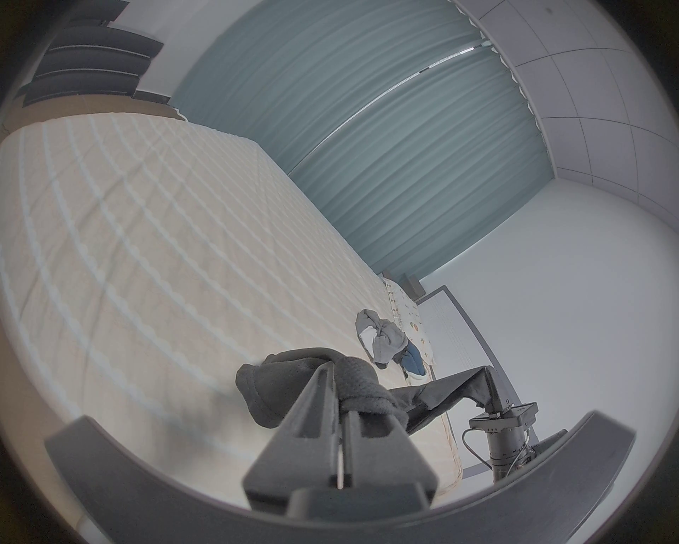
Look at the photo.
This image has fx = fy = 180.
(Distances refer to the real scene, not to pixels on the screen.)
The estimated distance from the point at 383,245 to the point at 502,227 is 133.7 centimeters.
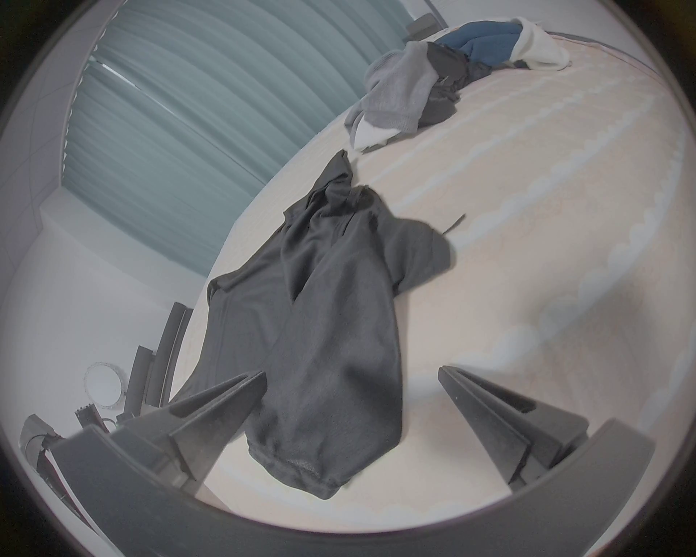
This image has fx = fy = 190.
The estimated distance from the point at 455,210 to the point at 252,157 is 162.5 centimeters.
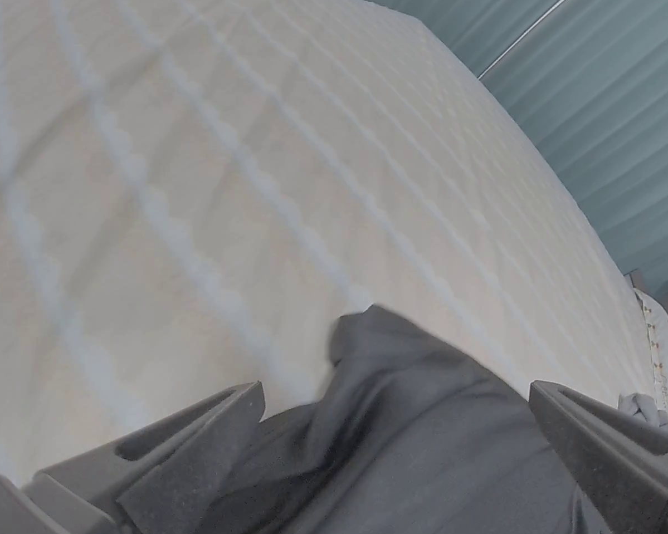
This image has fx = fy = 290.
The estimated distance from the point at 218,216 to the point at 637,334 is 114.2 centimeters.
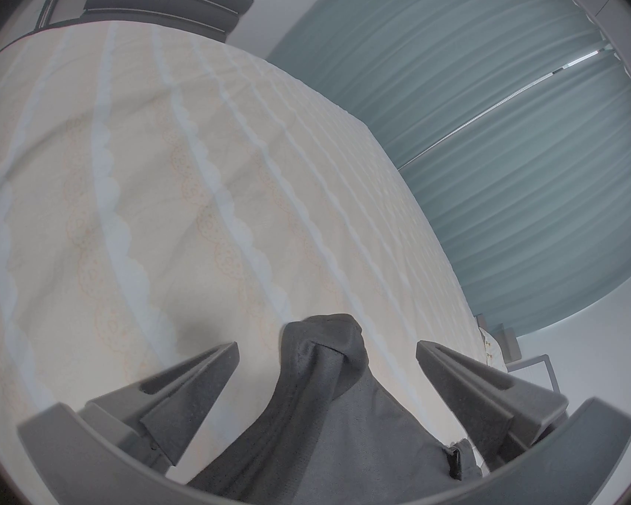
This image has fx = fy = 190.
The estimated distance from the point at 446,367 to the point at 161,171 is 19.4 centimeters.
